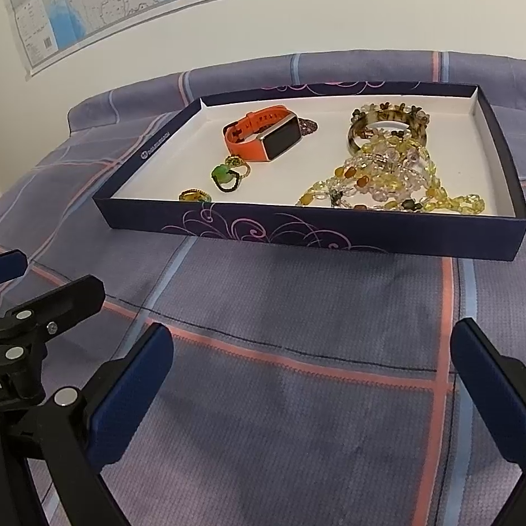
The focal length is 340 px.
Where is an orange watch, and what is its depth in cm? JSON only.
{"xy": [275, 127], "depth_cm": 26.5}
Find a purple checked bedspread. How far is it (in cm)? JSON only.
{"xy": [309, 429], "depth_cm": 12.3}
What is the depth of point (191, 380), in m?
0.15
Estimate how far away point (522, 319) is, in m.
0.14
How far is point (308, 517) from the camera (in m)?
0.09
